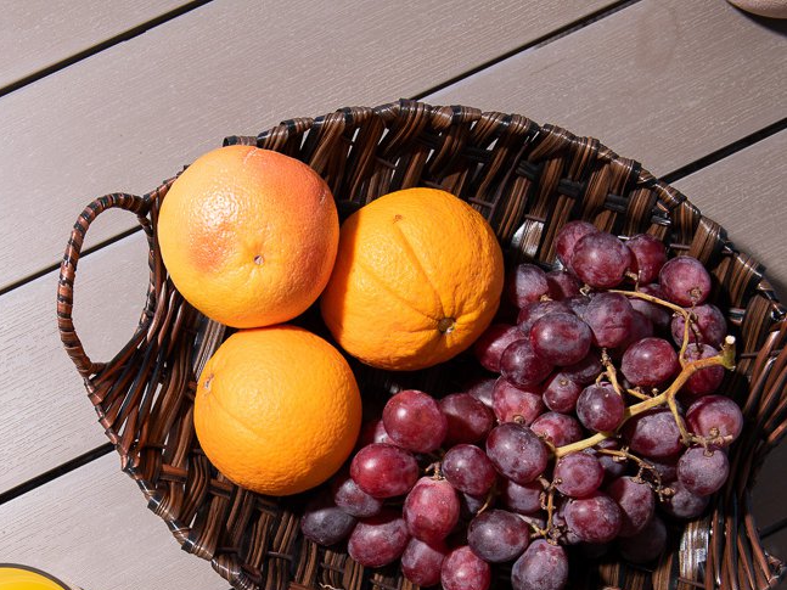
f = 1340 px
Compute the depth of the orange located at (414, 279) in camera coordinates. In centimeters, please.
50cm
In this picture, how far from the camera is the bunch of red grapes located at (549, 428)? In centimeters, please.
52cm
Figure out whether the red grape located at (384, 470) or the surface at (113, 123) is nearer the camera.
the red grape located at (384, 470)
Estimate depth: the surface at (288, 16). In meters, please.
0.61m
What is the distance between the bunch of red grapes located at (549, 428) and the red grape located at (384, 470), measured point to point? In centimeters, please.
7cm
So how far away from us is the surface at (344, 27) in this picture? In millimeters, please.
611mm
